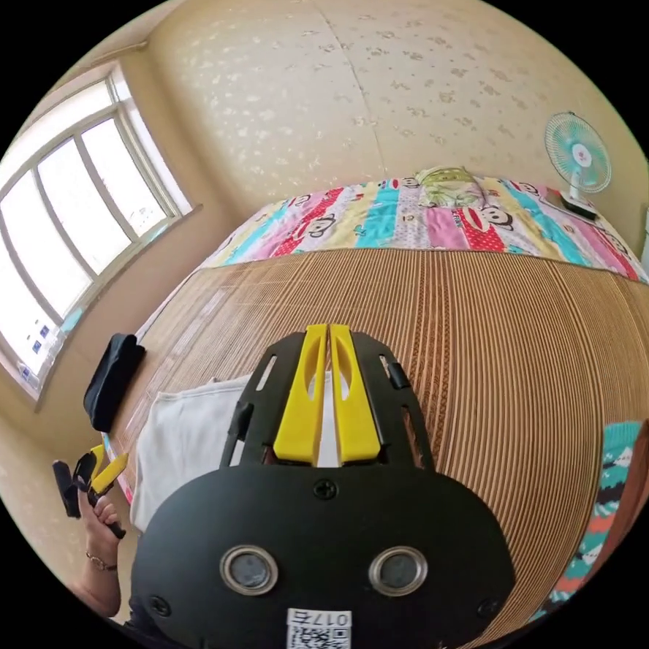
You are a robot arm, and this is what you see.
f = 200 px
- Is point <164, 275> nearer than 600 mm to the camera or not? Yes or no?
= No
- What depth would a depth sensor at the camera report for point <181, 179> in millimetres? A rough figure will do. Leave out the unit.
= 1256
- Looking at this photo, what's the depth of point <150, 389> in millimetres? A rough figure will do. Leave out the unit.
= 514
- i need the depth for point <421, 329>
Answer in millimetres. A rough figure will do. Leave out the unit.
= 370
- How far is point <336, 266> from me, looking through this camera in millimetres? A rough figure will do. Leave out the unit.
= 598
